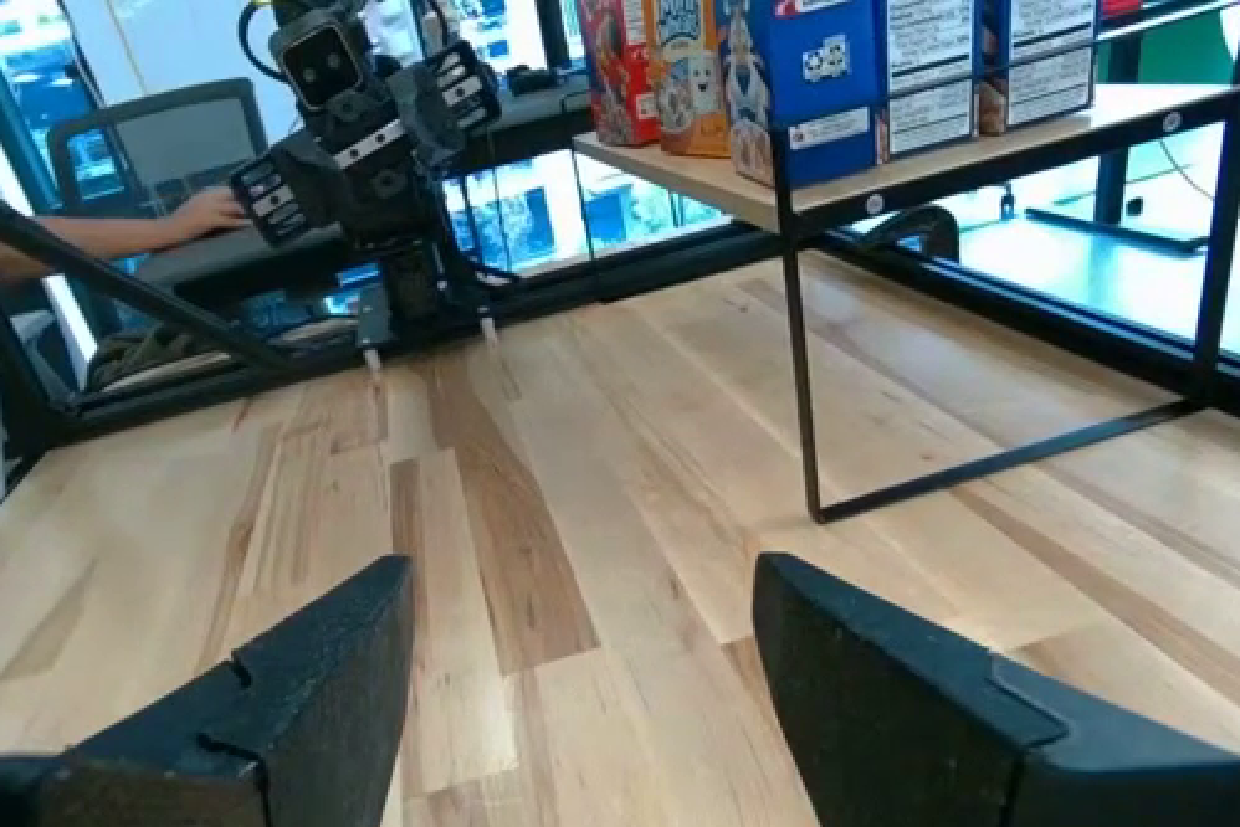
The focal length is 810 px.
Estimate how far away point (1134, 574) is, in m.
0.307
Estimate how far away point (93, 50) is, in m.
2.968
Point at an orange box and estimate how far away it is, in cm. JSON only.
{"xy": [687, 78], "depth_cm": 44.2}
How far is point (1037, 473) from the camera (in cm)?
37.7
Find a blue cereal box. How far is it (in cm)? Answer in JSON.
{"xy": [796, 48], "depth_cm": 31.4}
